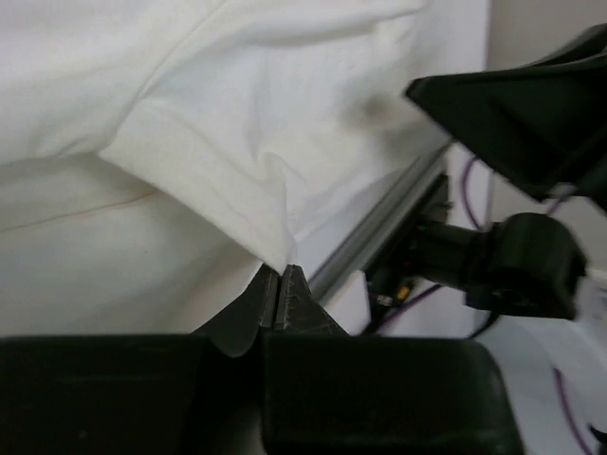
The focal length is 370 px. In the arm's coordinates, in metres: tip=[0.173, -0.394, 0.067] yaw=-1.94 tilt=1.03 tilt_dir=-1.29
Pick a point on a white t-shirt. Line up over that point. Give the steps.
White t-shirt: pixel (209, 123)
Going straight down, the gripper lands at: (200, 244)
Gap right in the picture ≈ 0.008 m
Gap up in the picture ≈ 0.056 m
Picture right, in the arm's axes = (cos(yaw), sin(yaw)) = (cos(-1.94), sin(-1.94)) = (-0.361, -0.933)
Picture up, in the arm's axes = (-sin(yaw), cos(yaw)) = (0.933, -0.361)
Move = gap right * picture right + gap up * picture up = 0.008 * (-0.361, -0.933) + 0.056 * (0.933, -0.361) = (0.049, -0.028) m
Goal = tip + move = (0.173, -0.394) + (0.049, -0.028) = (0.222, -0.422) m
Distance to move = sqrt(0.049^2 + (-0.028)^2) = 0.056 m
Already lined up (within 0.02 m)? 0.056 >= 0.02, so no
